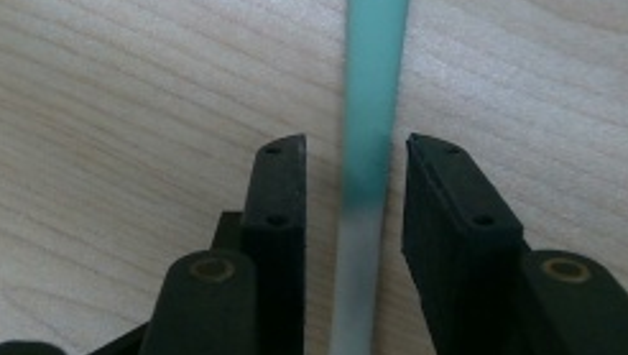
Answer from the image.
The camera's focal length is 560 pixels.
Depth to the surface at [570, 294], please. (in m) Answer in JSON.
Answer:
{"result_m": 0.066}
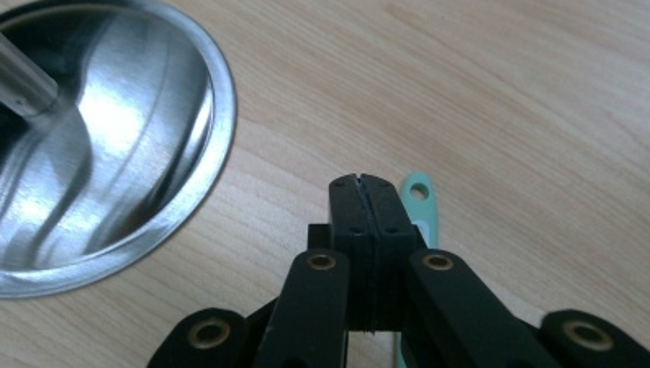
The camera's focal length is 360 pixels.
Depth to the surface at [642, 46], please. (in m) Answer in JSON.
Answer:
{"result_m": 0.176}
